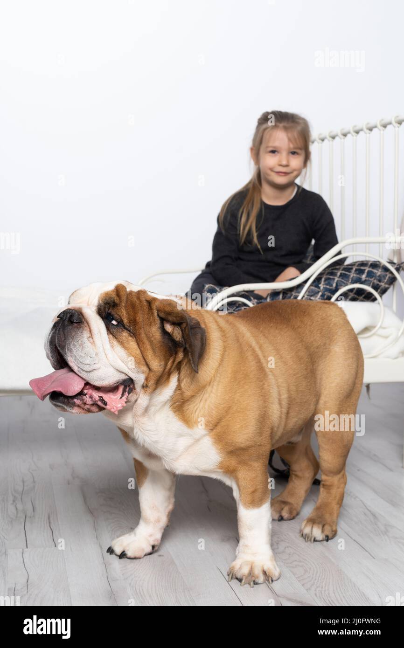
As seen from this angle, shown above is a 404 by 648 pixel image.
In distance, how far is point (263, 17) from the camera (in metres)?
5.32

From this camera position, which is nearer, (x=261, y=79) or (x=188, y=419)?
(x=188, y=419)

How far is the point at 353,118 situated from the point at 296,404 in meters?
3.80

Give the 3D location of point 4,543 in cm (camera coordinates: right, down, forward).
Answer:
(-63, 70, 232)

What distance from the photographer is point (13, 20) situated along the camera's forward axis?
5.20 metres

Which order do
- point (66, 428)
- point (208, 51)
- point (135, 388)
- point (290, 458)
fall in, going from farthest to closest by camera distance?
point (208, 51) → point (66, 428) → point (290, 458) → point (135, 388)

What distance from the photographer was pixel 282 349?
218 centimetres

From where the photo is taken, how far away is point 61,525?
2.47 m

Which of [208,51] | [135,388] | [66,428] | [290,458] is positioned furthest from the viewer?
[208,51]

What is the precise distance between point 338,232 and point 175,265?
4.19ft

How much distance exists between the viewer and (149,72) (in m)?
5.36

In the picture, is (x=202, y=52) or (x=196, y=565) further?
(x=202, y=52)

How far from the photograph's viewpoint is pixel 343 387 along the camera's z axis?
7.60ft

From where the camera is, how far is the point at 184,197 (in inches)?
215

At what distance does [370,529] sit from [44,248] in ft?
12.1

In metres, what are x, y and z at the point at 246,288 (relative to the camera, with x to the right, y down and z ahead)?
(0.17, -0.14, 2.77)

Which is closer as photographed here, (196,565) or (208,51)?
(196,565)

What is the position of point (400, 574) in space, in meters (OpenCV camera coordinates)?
(0.58, 0.73, 2.11)

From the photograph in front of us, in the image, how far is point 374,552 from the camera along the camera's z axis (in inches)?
89.4

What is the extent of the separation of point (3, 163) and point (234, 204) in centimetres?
255

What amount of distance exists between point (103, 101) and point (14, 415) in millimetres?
2486

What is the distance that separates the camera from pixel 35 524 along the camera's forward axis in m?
2.48

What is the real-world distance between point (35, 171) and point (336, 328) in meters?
3.64
